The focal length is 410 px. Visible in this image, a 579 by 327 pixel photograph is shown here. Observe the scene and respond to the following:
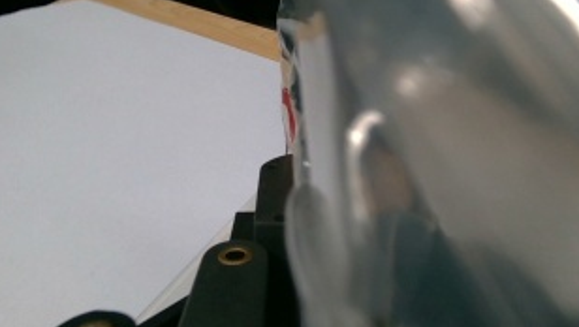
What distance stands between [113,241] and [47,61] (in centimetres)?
28.9

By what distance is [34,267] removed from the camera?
0.274 m

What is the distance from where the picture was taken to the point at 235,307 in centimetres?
6.3

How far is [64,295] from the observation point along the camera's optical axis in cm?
25.8

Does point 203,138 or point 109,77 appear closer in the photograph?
point 203,138

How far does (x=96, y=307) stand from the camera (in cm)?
25.0

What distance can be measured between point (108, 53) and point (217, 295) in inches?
18.21

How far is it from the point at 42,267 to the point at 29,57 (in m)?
0.308

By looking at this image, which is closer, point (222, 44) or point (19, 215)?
point (19, 215)

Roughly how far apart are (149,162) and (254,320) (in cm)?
29.5

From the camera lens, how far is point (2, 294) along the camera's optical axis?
0.263 meters

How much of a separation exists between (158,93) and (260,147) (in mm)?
135

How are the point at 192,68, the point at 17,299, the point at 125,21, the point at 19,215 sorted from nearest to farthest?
the point at 17,299 → the point at 19,215 → the point at 192,68 → the point at 125,21

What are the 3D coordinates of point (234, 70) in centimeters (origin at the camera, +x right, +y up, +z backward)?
(-5.6, 9.4, -41.3)

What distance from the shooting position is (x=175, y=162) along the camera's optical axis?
0.331 m

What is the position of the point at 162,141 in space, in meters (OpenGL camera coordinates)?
(-0.108, 0.019, -0.349)

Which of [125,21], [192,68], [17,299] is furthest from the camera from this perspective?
[125,21]

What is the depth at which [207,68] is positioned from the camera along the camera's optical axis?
0.419 meters

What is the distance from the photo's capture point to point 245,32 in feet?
1.560

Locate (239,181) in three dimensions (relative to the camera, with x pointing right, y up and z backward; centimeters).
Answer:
(-3.8, -1.3, -30.9)

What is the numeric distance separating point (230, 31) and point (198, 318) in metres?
0.462

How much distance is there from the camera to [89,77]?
1.408 feet

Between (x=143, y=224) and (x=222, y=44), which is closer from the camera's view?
(x=143, y=224)
